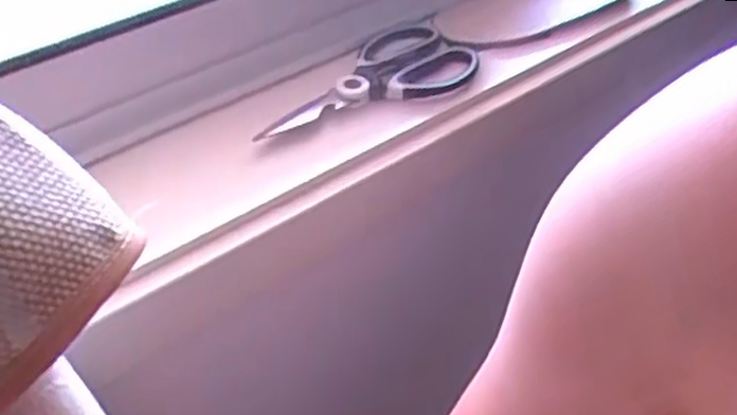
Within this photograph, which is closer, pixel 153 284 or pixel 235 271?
pixel 153 284

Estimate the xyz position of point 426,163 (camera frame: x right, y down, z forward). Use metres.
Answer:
(0.040, -0.030, 0.514)

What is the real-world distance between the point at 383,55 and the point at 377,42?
16 mm

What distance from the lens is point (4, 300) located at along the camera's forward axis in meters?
0.174

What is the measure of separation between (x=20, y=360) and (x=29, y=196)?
0.133ft

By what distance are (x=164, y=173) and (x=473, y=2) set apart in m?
0.288

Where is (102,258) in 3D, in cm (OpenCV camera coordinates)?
(-7.0, 1.3, 19.5)

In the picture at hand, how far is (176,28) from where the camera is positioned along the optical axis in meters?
0.482

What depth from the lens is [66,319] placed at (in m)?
0.184

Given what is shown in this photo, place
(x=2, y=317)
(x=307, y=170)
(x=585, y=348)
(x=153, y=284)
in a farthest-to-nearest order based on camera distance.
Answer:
(x=307, y=170) → (x=153, y=284) → (x=585, y=348) → (x=2, y=317)

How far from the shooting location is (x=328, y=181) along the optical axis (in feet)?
1.568

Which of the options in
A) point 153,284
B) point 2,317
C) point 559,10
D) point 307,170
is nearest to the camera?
point 2,317

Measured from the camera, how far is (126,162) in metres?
0.550

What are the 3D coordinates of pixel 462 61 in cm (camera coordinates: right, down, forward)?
(7.0, -10.8, 55.3)

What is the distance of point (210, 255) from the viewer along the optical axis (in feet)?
1.439

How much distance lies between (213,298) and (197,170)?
0.459ft

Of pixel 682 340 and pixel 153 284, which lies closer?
pixel 682 340

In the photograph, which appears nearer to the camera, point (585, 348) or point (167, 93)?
point (585, 348)

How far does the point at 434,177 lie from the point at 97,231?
35.4cm

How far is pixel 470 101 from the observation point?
0.535m

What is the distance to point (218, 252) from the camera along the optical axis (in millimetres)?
440

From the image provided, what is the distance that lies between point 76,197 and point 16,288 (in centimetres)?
3.1

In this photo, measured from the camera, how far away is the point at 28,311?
179mm
